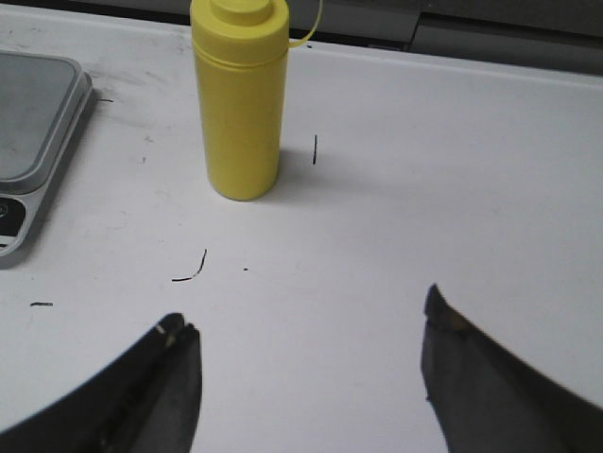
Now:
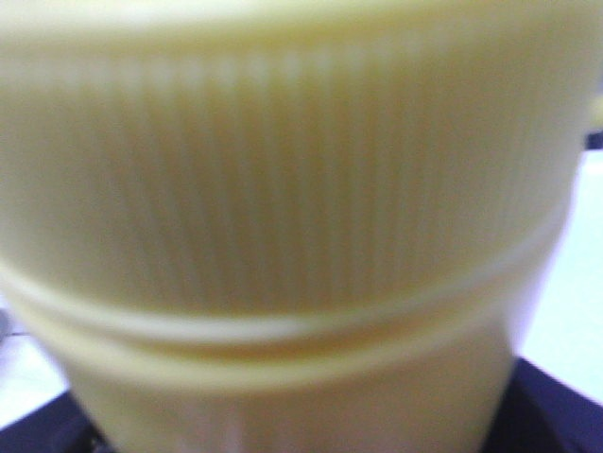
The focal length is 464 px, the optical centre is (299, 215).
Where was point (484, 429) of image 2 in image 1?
on the gripper
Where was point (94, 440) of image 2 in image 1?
on the gripper
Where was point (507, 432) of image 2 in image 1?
on the gripper
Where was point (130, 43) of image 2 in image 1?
out of view
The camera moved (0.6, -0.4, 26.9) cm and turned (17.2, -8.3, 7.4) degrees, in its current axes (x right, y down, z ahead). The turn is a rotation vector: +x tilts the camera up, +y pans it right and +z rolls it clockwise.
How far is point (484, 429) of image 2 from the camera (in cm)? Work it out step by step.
In image 1: it moves with the camera, so can't triangulate
Depth ≈ 6.4 cm
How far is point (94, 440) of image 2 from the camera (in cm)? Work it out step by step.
In image 1: it moves with the camera, so can't triangulate
Depth ≈ 6.4 cm
